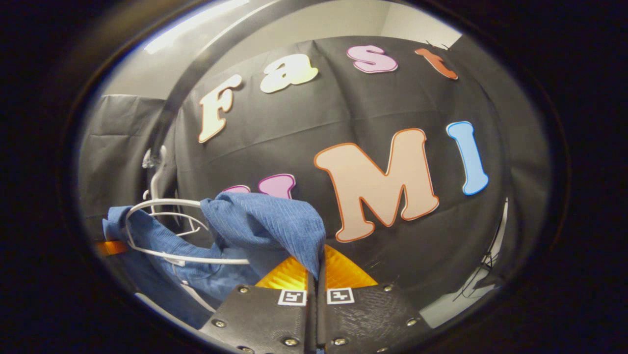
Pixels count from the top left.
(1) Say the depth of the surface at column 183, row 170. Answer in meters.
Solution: 0.537 meters
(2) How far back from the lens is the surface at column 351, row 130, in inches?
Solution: 16.8 inches
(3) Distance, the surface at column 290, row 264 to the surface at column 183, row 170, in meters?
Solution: 0.749 meters
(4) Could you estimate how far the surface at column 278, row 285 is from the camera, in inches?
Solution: 2.9 inches
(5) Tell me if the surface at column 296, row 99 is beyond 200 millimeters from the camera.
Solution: yes
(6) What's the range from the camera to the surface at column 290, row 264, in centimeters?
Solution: 10.1 centimeters
